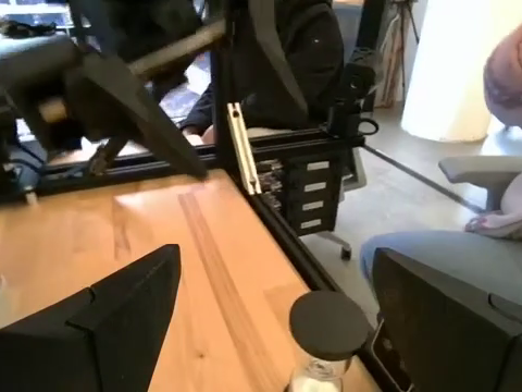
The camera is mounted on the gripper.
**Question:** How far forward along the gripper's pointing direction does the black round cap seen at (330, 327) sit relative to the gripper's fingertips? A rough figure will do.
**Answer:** 7 cm from the fingertips.

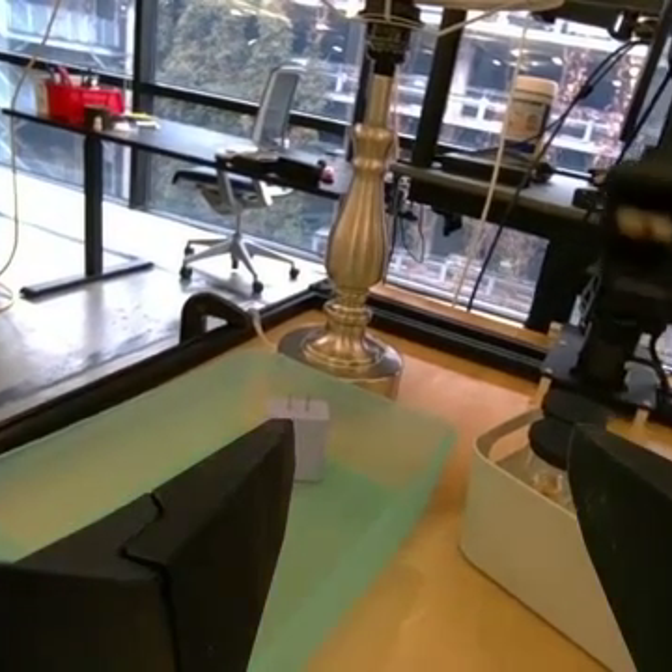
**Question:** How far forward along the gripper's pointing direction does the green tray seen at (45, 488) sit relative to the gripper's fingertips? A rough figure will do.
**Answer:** 20 cm from the fingertips.

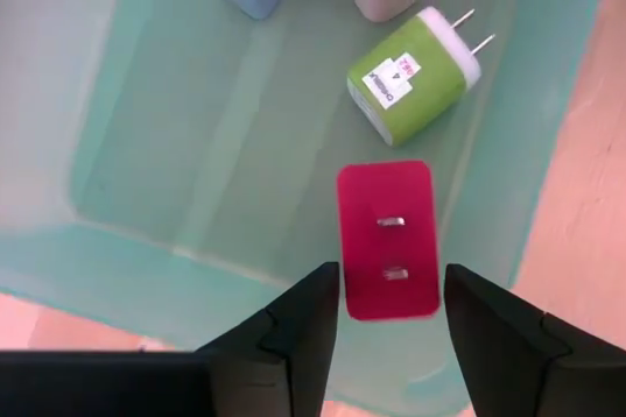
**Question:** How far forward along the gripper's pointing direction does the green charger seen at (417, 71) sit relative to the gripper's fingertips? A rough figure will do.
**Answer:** 4 cm from the fingertips.

